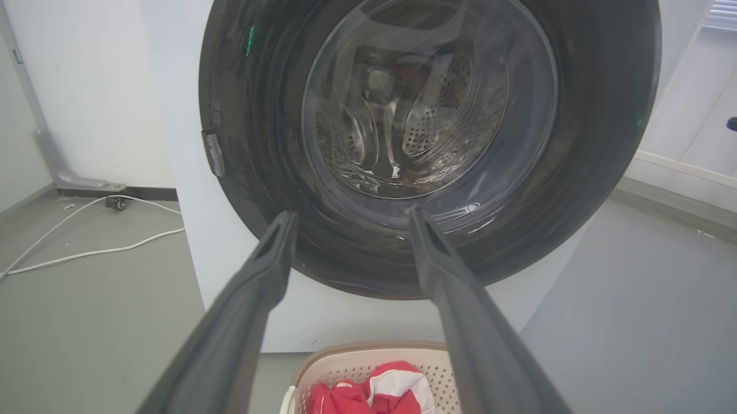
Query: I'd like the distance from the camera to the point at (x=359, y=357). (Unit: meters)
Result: ~0.45 meters
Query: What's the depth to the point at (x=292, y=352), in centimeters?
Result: ~57 centimeters
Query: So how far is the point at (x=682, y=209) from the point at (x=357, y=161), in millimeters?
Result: ~1814 millimeters
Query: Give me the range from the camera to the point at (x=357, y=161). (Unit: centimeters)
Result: ~39 centimeters
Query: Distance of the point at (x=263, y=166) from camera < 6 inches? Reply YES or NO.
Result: NO
